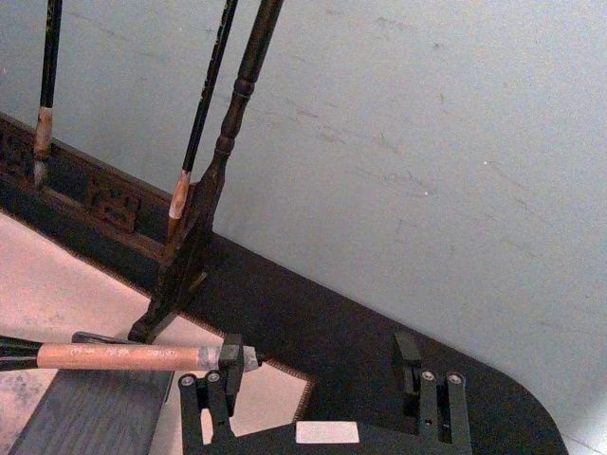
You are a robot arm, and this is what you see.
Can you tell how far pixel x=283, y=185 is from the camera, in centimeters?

Its depth is about 43.4 cm.

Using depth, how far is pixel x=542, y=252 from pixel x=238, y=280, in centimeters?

Around 32.1 cm, point to point.

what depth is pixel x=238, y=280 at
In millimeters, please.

That's 407 mm.

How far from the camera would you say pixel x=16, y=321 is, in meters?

The depth is 0.266 m.

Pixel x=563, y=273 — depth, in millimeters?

Somewhere near 384 mm.

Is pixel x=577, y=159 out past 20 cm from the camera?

Yep

